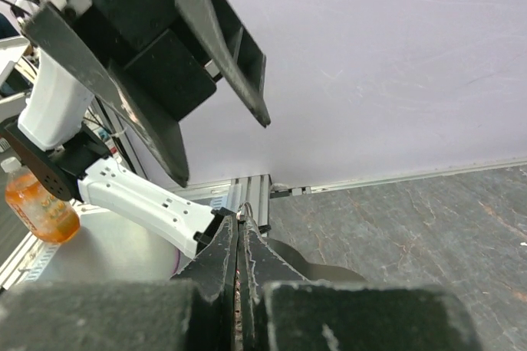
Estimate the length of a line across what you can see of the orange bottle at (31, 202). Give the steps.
Actual span ≈ 17.0 cm
Opposite edges: (7, 182), (72, 236)
Span in the image = √((72 - 7)² + (236 - 182)²) = 85 px
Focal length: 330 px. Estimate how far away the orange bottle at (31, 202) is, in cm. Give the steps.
Depth = focal length × actual span / span in the image = 330 × 17.0 / 85 = 66.0 cm
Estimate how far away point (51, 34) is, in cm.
17.2
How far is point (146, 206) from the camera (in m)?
0.445
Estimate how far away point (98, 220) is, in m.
0.769
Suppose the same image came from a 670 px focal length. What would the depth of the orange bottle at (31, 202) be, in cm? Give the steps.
Depth = focal length × actual span / span in the image = 670 × 17.0 / 85 = 134.0 cm
